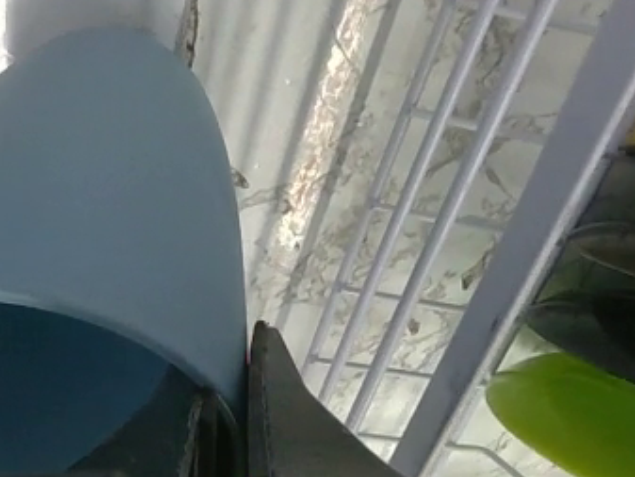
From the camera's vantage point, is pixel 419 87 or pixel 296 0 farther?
pixel 419 87

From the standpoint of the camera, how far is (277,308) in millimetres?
255

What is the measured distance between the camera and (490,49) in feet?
0.709

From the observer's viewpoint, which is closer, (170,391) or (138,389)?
(170,391)

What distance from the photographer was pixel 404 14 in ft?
0.670

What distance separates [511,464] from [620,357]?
0.544 feet

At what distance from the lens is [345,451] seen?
8.3 centimetres

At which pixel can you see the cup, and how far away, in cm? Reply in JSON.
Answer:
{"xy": [46, 244], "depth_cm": 10.4}

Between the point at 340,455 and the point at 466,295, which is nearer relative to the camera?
the point at 340,455

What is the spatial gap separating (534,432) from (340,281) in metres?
0.076

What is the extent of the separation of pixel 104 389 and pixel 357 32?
0.116m

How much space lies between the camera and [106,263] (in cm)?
10.7

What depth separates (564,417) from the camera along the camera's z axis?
0.206m

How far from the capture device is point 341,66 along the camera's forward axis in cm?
21.0

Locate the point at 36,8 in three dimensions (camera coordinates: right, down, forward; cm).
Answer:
(-7.3, -5.9, 18.4)

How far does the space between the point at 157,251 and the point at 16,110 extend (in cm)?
4.3

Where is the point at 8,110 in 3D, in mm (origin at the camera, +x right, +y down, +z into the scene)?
(-57, -24, 132)

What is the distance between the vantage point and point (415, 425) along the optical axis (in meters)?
0.130
